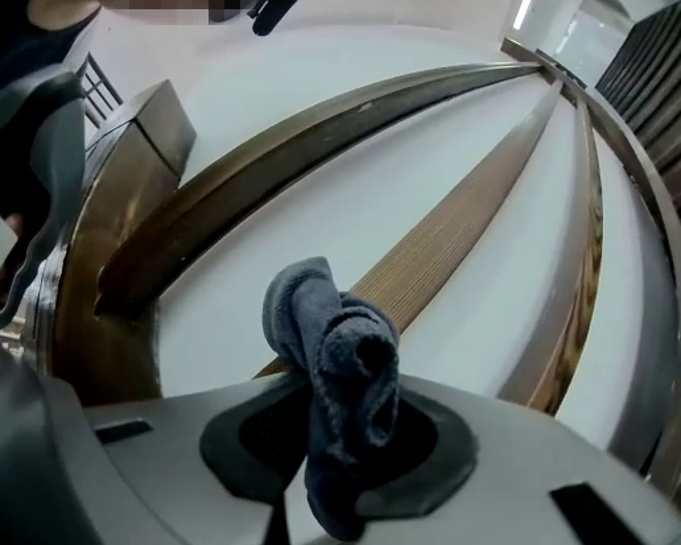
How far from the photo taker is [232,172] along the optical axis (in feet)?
0.57

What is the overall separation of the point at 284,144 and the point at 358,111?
10.6cm

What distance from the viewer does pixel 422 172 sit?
0.26 metres

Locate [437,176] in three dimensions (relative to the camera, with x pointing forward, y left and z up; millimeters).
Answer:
(260, -142, 143)

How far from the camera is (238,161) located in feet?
0.57

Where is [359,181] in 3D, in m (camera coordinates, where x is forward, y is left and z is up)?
(0.257, -0.025, 0.124)

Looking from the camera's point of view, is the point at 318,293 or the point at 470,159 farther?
the point at 470,159

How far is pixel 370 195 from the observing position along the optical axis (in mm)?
249

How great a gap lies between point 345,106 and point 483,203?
0.19 m

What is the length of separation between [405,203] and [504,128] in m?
0.38

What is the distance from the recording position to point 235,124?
1.113 feet

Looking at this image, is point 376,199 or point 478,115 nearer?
point 376,199

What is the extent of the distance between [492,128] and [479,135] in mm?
69

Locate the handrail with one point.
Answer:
(325,140)

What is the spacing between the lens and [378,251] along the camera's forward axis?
0.22m

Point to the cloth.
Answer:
(325,325)

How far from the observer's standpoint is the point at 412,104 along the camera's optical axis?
26.6cm

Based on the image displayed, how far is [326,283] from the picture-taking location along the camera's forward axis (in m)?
0.09
